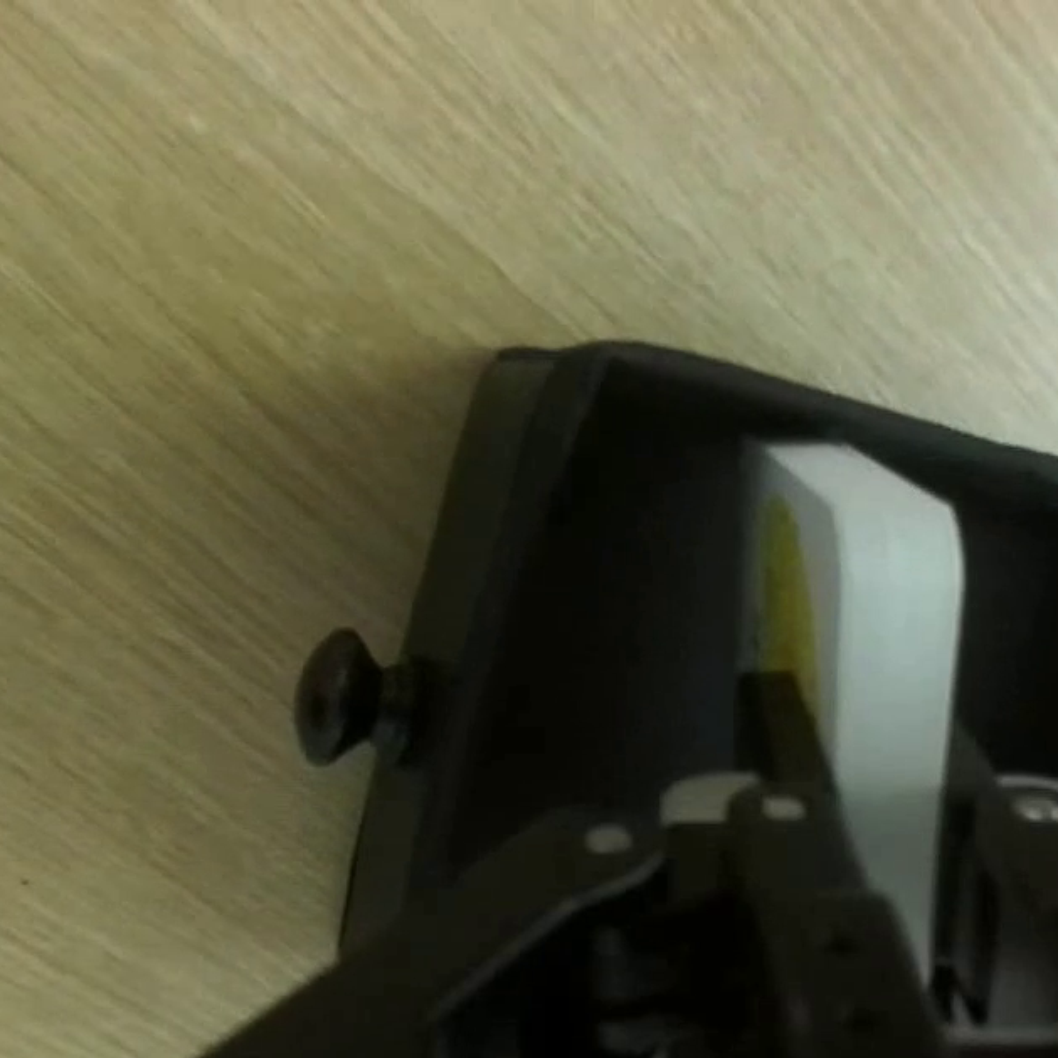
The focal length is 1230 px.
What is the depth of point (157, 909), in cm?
24.4
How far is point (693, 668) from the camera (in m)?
0.25
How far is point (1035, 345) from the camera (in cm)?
27.6
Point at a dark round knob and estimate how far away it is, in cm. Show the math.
Location: (375, 703)
Edges: (296, 697), (412, 697)
Size in the image = 412 - 296 = 116 px
Physical size ~ 2.1 cm
Distance = focal length * physical size / size in the image = 1230 * 2.1 / 116 = 22.3 cm
